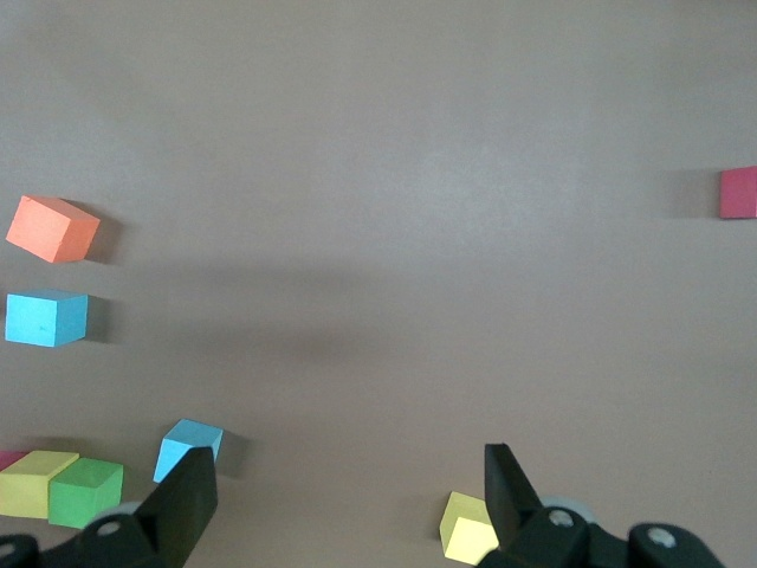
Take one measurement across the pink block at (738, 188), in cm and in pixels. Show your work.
Real size ≈ 6.0 cm
Edge pixels: (738, 168), (738, 218)
Apparent size = 218 − 168 = 50 px
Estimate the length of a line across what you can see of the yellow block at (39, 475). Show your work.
Real size ≈ 8.4 cm
Edge pixels: (39, 451), (39, 517)
Apparent size = 517 − 451 = 66 px
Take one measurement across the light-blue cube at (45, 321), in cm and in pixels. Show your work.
Real size ≈ 7.3 cm
Edge pixels: (44, 346), (48, 289)
Apparent size = √((48 − 44)² + (346 − 289)²) = 57 px
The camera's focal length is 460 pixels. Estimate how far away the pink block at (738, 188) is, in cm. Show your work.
Depth = focal length × real size ÷ apparent size = 460 × 6.0 ÷ 50 = 55.2 cm
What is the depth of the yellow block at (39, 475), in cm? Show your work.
Depth = focal length × real size ÷ apparent size = 460 × 8.4 ÷ 66 = 58.5 cm
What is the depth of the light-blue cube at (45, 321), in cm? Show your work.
Depth = focal length × real size ÷ apparent size = 460 × 7.3 ÷ 57 = 58.9 cm
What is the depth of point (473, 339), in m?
0.608
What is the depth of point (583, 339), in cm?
60.6
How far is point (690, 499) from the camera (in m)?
0.634
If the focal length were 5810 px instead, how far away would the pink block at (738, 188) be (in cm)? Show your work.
Depth = focal length × real size ÷ apparent size = 5810 × 6.0 ÷ 50 = 697.2 cm
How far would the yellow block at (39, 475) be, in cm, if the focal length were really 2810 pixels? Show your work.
Depth = focal length × real size ÷ apparent size = 2810 × 8.4 ÷ 66 = 357.6 cm
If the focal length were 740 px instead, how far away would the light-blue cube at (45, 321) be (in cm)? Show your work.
Depth = focal length × real size ÷ apparent size = 740 × 7.3 ÷ 57 = 94.8 cm
